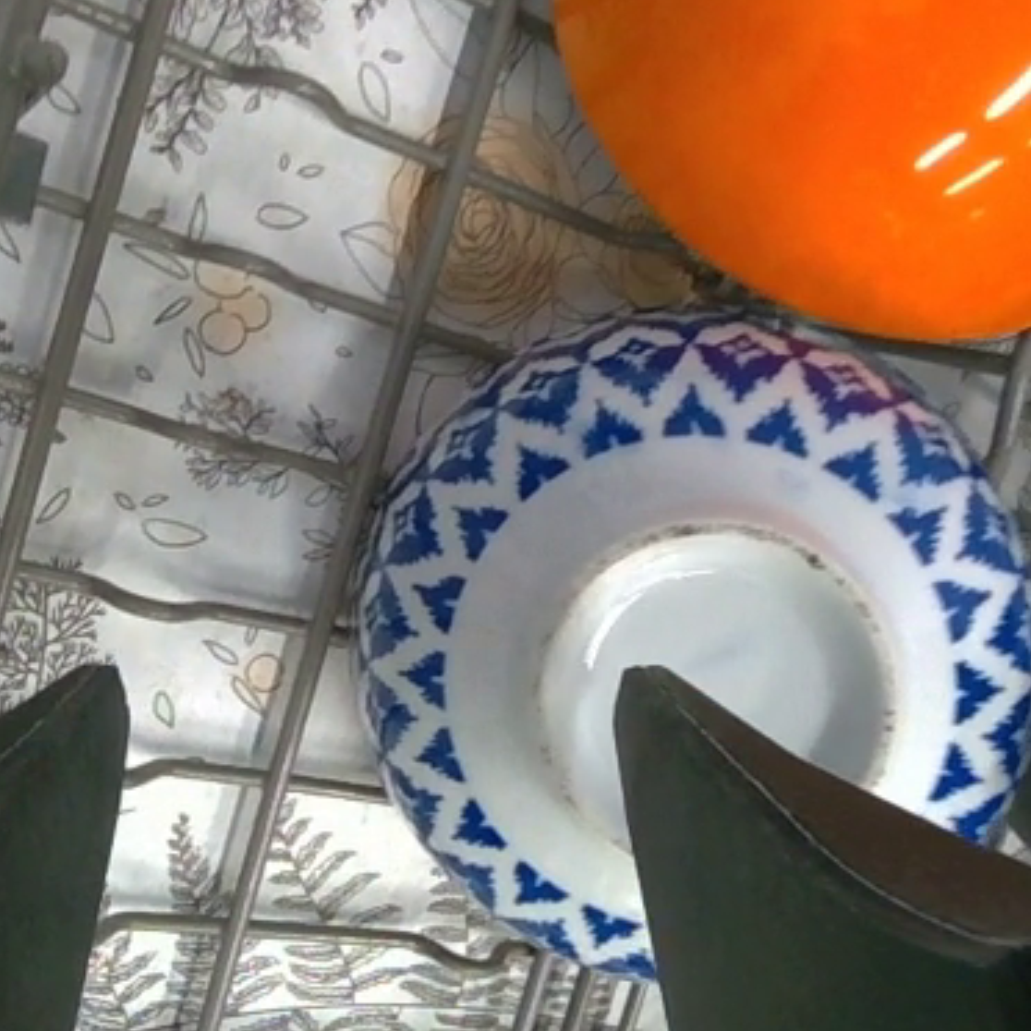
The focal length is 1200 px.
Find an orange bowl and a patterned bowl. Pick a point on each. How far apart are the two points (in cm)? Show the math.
Orange bowl: pixel (913, 45), depth ≈ 16.4 cm
Patterned bowl: pixel (694, 500), depth ≈ 16.0 cm
Difference in the image plane ≈ 7.1 cm
Depth difference = 16.4 - 16.0 = 0.4 cm
Straight-line distance = √(difference in the image plane² + depth difference²) = √(7.1² + 0.4²) = 7.1 cm
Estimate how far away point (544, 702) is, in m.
0.159
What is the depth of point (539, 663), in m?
0.161
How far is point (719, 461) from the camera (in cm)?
16.3
